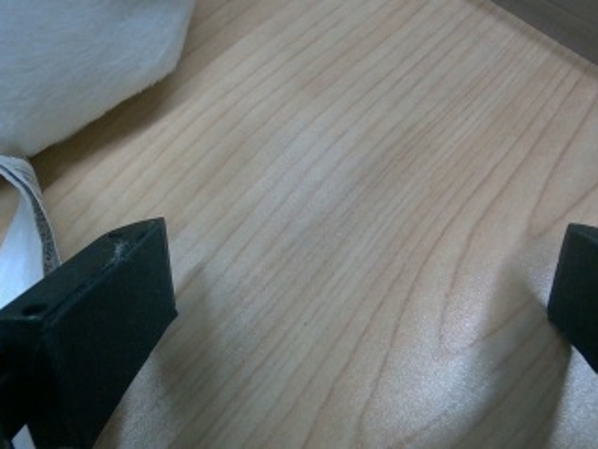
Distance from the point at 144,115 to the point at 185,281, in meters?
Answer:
It comes to 0.06 m.
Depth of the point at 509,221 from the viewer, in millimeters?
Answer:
Around 105 mm.
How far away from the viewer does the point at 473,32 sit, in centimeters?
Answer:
Roughly 13 cm from the viewpoint.
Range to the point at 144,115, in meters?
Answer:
Maybe 0.12 m.
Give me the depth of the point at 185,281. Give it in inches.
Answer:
It's about 4 in away.
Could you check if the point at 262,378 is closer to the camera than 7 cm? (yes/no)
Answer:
No
